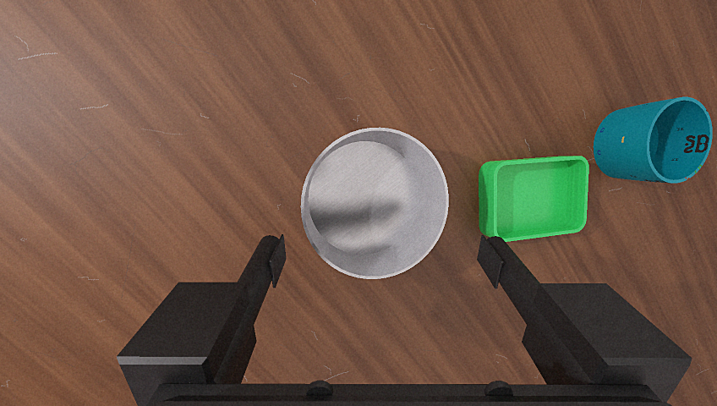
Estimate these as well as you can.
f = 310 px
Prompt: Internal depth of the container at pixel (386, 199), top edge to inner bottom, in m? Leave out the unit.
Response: 0.026

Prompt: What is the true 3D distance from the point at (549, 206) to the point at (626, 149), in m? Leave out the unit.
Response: 0.052

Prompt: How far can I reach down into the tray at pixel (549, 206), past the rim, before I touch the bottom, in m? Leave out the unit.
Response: 0.012

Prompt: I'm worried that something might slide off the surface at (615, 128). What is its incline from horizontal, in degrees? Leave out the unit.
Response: 87

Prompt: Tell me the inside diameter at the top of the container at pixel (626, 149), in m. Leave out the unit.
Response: 0.045

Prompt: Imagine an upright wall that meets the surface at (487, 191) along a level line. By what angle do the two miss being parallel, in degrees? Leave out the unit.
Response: 0

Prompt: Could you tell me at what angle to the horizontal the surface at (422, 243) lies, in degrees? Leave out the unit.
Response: 83

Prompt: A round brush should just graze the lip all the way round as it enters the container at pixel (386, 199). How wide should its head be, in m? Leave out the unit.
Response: 0.069

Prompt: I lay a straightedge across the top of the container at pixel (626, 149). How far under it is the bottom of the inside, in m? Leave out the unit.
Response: 0.026

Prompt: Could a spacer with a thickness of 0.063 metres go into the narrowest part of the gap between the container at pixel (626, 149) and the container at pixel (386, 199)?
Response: Yes

